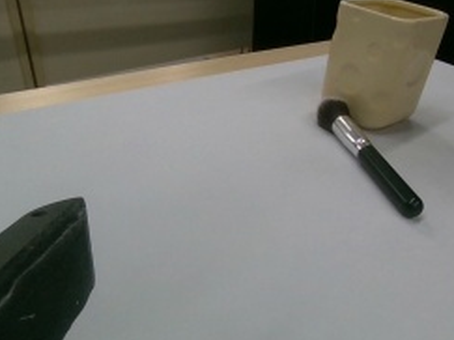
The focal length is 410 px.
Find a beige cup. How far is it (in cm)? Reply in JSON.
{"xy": [389, 30], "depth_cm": 34.8}
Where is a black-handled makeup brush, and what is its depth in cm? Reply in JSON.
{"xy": [335, 122], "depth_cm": 38.3}
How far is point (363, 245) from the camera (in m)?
0.270
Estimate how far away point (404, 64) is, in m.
0.362
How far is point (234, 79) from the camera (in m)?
0.490
